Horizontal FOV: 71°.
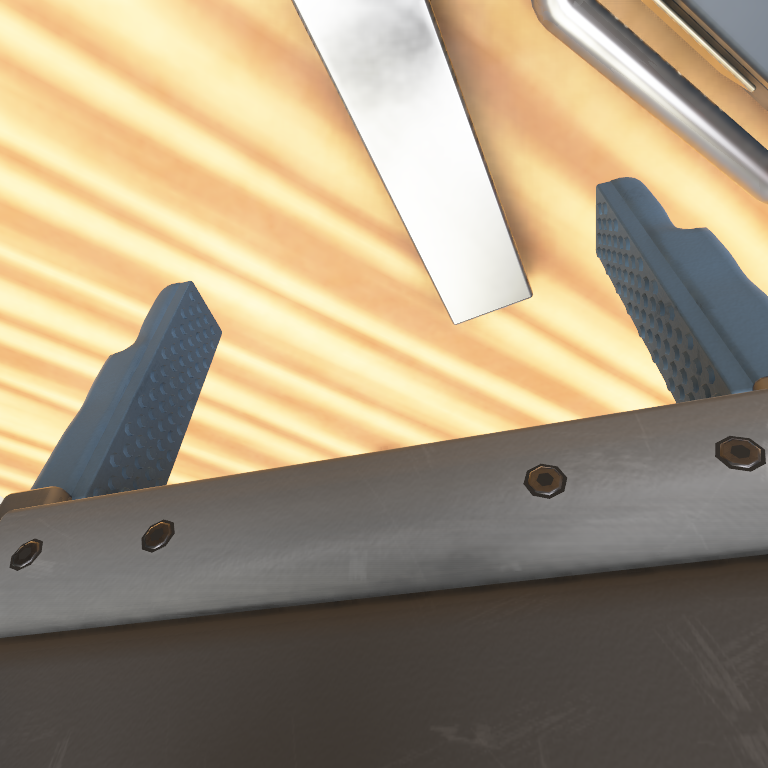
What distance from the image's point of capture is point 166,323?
0.140m

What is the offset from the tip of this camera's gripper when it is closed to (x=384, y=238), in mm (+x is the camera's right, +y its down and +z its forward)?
(-1, -40, 122)

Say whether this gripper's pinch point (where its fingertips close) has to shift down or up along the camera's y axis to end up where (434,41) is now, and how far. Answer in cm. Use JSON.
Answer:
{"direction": "up", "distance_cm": 9.2}

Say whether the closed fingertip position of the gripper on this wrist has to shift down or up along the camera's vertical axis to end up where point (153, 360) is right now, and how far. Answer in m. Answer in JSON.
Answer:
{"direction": "down", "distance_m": 0.027}

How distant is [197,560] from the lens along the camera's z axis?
6.7 cm

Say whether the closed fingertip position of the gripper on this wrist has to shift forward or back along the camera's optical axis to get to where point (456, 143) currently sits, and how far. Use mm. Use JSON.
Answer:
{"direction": "forward", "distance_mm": 71}

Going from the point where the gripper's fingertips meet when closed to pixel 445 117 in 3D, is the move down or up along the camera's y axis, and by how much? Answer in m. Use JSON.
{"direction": "up", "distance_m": 0.073}

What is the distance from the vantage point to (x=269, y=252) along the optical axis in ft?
0.915

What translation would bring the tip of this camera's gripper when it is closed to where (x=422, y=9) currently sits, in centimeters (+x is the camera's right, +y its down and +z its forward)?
(1.2, -9.9, 4.0)

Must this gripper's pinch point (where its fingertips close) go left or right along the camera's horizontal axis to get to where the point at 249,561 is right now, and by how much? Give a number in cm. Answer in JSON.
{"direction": "left", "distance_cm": 1.8}

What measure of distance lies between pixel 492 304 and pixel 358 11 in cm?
14.2

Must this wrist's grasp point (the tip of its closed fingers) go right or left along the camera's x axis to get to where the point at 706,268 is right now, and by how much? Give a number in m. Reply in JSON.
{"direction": "right", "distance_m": 0.059}

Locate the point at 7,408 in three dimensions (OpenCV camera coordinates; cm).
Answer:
(-25.4, 1.7, 36.4)

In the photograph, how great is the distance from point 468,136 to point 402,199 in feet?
0.124

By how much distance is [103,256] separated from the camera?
282 mm

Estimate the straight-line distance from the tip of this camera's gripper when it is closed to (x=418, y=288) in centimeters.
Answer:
14.4

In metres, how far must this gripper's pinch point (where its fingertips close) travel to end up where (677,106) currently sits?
0.097

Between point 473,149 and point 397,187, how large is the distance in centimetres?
3.5

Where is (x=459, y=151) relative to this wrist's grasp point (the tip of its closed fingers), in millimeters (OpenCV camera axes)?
(30, -64, 74)

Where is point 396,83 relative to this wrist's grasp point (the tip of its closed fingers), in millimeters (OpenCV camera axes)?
(3, -82, 56)
